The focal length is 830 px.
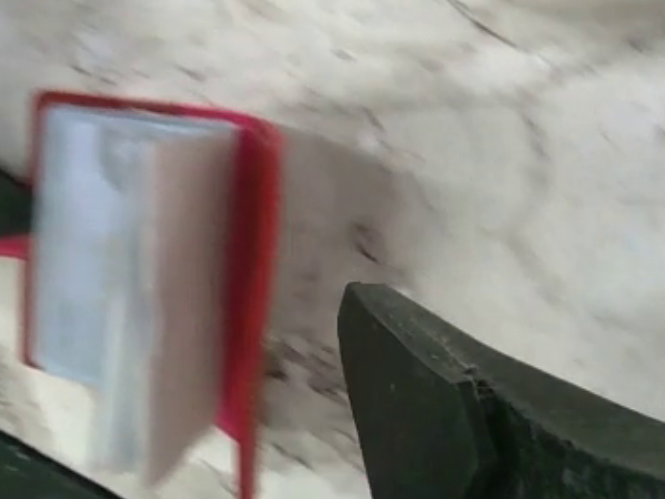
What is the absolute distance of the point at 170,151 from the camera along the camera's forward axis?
205mm

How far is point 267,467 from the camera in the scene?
0.279 meters

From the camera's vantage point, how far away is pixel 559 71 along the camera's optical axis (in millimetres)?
230

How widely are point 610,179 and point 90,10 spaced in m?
0.168

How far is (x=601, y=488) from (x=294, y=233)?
192 millimetres

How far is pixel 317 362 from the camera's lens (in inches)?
10.48

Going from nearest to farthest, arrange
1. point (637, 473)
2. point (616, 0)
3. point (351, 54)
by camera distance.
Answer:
point (637, 473), point (616, 0), point (351, 54)

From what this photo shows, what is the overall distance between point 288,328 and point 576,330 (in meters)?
0.083

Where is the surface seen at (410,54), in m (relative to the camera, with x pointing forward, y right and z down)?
(0.240, 0.021, -0.055)

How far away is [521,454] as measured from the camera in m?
0.087

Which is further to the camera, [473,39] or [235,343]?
[235,343]

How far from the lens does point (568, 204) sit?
0.235 metres

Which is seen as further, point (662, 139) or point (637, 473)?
point (662, 139)

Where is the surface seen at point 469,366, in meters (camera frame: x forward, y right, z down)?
(0.108, 0.016, 0.014)

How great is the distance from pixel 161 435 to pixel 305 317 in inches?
2.49

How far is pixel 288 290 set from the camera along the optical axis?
0.867 ft

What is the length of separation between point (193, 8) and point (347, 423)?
13.9 cm

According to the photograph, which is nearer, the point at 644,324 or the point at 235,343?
the point at 644,324

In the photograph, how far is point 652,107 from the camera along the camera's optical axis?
8.87 inches

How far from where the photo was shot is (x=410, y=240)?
0.250 meters

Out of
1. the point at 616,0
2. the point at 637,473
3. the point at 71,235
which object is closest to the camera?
the point at 637,473

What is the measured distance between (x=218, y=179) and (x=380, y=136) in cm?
4.9

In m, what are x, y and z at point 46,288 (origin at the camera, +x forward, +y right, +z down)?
(0.275, -0.099, 0.014)
